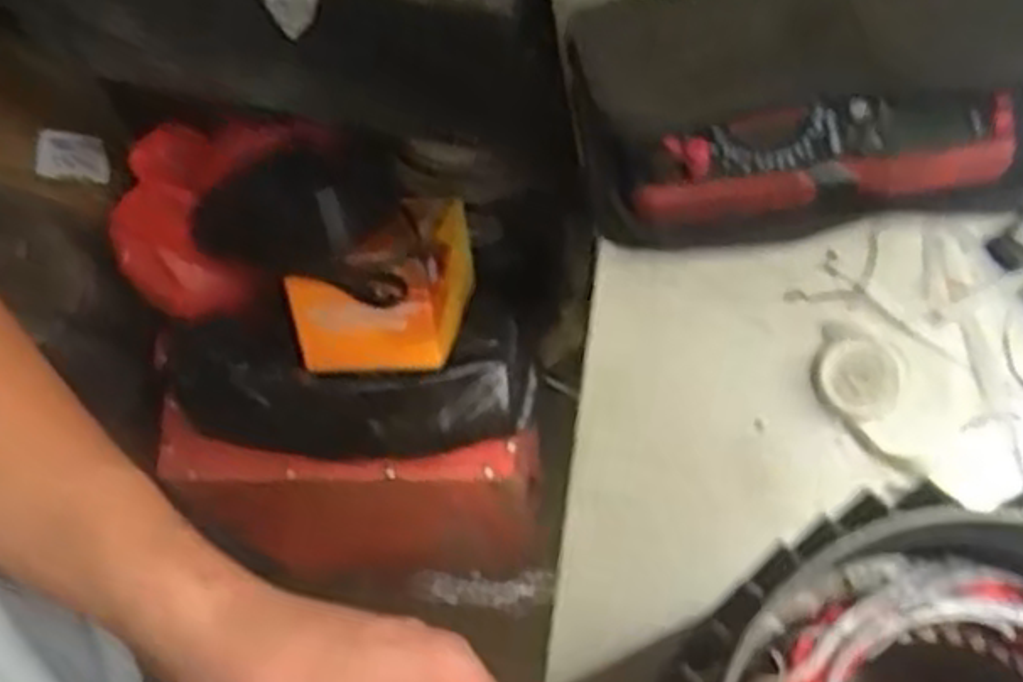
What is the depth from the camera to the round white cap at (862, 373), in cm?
56.8
